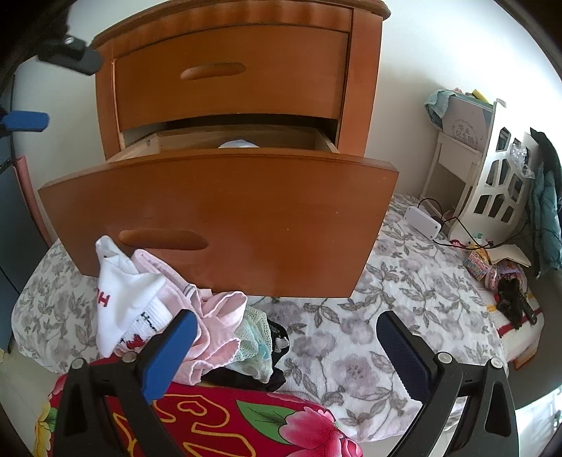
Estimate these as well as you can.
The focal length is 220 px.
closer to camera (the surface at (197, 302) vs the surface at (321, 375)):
The surface at (197, 302).
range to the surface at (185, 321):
4 inches.
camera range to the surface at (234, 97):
10 inches.
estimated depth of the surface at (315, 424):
5 inches.
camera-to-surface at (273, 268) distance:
8 inches.
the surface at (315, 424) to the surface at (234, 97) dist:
15 inches.
